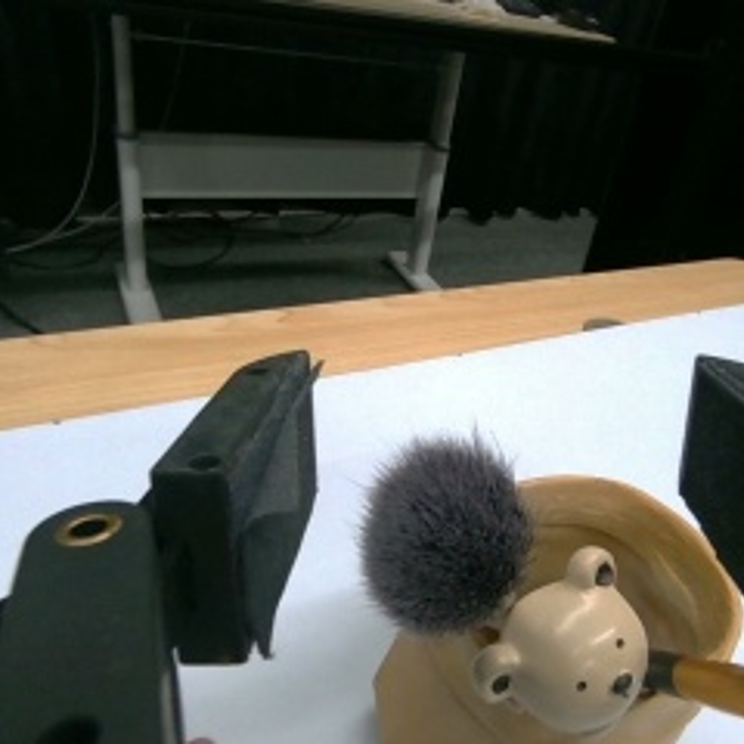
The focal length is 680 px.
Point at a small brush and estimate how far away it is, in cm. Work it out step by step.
Position in the image: (444, 537)
Edge pixels: (359, 539), (533, 530)
Span in pixels = sqrt((533 - 359)^2 + (539 - 530)^2) = 174 px
True span: about 2.4 cm
Distance = focal length * true span / span in pixels = 680 * 2.4 / 174 = 9.4 cm
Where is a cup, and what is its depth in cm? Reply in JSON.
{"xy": [643, 559], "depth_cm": 19.4}
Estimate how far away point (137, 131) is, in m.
1.405
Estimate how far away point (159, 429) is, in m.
0.289
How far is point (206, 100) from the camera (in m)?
1.460
